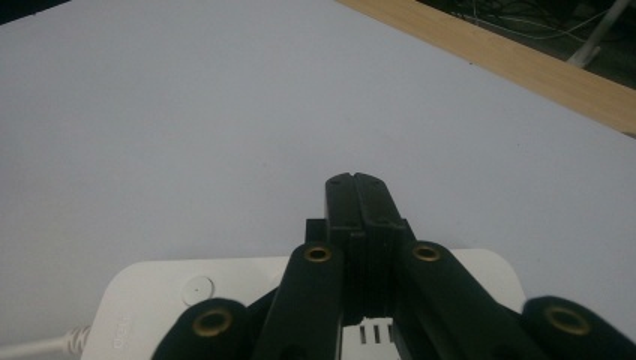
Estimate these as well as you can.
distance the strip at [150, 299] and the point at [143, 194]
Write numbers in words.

ten centimetres

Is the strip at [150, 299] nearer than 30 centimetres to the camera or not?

yes

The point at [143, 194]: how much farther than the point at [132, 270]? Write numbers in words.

six centimetres

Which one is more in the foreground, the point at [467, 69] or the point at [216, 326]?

the point at [216, 326]

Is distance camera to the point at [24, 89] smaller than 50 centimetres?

yes

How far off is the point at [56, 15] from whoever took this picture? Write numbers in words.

thirty-six centimetres

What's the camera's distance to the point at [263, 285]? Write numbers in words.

sixteen centimetres

